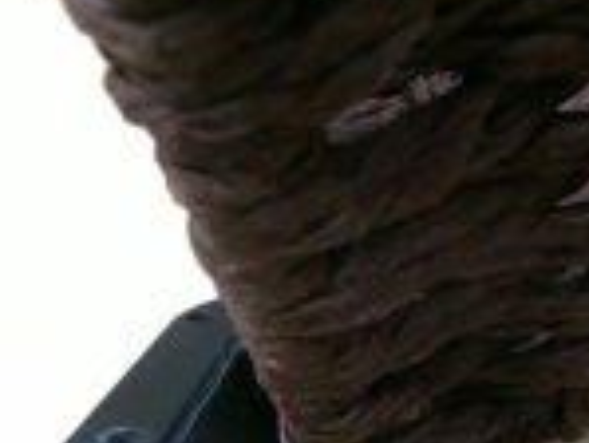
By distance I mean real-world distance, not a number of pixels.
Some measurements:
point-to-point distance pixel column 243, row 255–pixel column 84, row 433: 2.0 cm
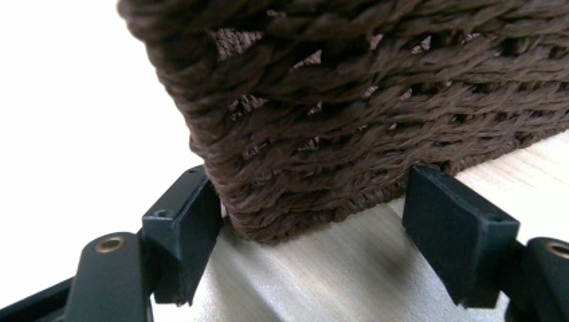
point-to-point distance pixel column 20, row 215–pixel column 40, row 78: 7.5 cm
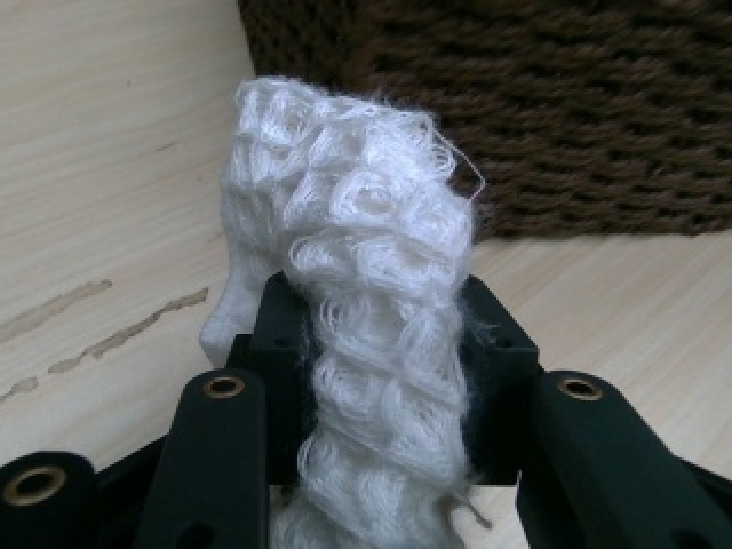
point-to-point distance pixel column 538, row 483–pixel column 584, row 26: 13.0 cm
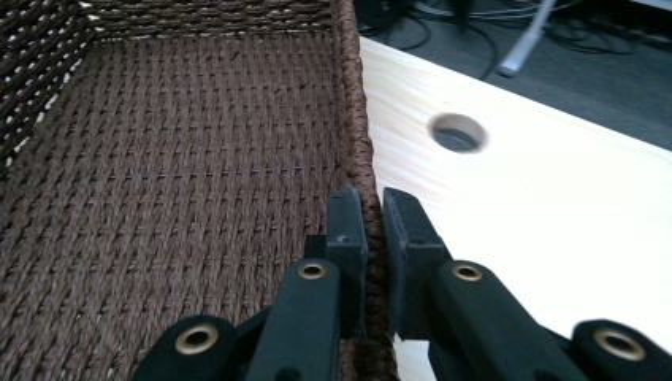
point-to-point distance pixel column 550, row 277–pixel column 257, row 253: 19.1 cm
